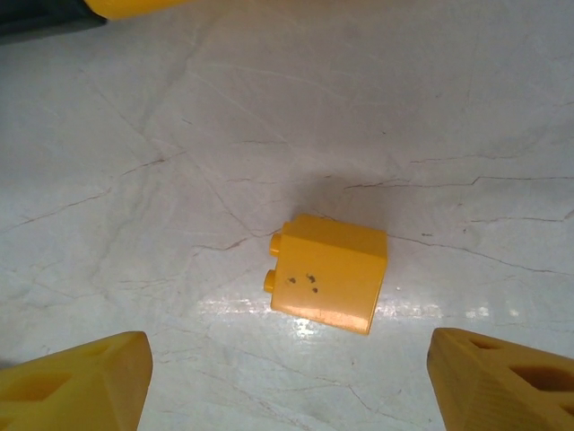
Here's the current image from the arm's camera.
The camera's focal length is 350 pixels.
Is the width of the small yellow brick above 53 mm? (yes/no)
No.
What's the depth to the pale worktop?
~132 mm.
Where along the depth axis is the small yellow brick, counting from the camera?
~127 mm.
